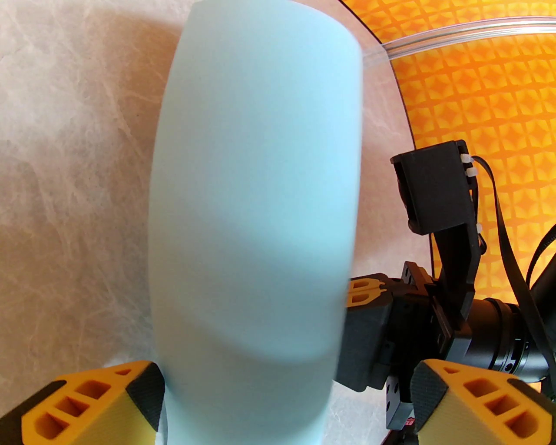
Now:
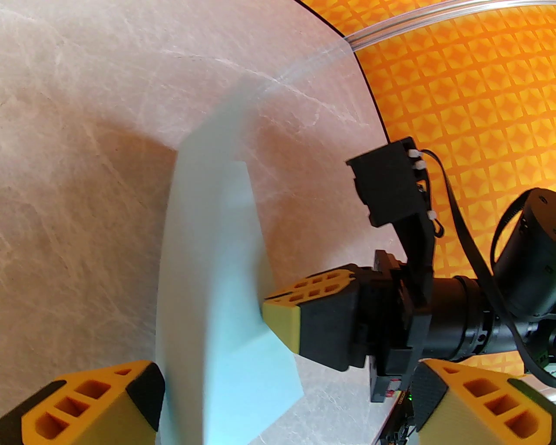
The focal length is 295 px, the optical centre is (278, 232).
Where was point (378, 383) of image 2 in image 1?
[400, 410]
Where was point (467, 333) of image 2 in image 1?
[496, 362]
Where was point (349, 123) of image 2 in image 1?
[382, 129]
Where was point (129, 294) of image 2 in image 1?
[131, 283]
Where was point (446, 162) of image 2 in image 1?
hidden
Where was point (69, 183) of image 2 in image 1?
[78, 144]
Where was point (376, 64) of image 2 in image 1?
[411, 75]
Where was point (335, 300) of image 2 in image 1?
[365, 315]
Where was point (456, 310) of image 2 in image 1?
[487, 337]
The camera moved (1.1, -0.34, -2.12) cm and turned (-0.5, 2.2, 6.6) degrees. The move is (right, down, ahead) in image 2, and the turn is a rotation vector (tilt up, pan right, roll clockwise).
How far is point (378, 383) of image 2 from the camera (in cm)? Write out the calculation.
In image 1: (400, 410)
Lens distortion: too large to triangulate
Depth by eye ≈ 14.3 cm
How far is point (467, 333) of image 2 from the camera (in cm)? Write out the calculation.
In image 1: (496, 362)
Lens distortion: too large to triangulate
Depth by eye ≈ 14.7 cm
